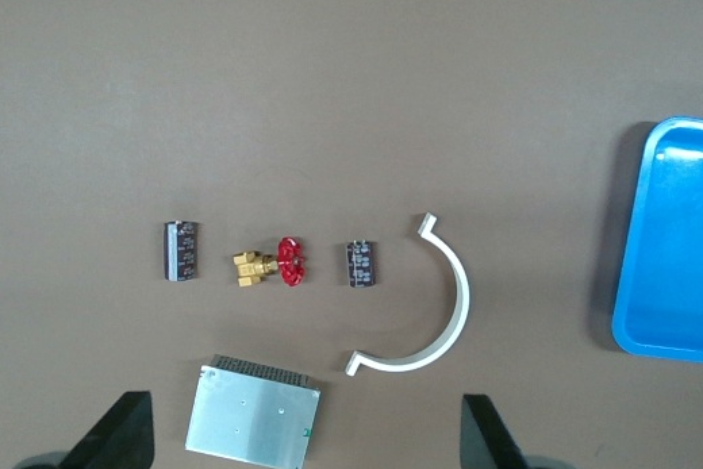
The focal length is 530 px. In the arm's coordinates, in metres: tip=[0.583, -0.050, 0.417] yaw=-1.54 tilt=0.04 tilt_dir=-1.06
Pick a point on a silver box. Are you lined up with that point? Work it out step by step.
Silver box: at (252, 415)
Spot straight below the gripper: (318, 254)
Error right in the picture ≈ -0.075 m
Error up in the picture ≈ -0.169 m
Picture right, in the arm's axes = (cos(yaw), sin(yaw)) = (cos(-1.54), sin(-1.54)) = (0.031, -1.000)
Picture up, in the arm's axes = (-sin(yaw), cos(yaw)) = (1.000, 0.031)
Move = error right * picture right + error up * picture up = -0.075 * (0.031, -1.000) + (-0.169) * (1.000, 0.031) = (-0.171, 0.070) m
New position = tip + move = (0.583, -0.050) + (-0.171, 0.070) = (0.412, 0.020) m
Length of the move = sqrt((-0.171)^2 + 0.070^2) = 0.185 m
Lined up (within 0.02 m)? 0.185 >= 0.02, so no
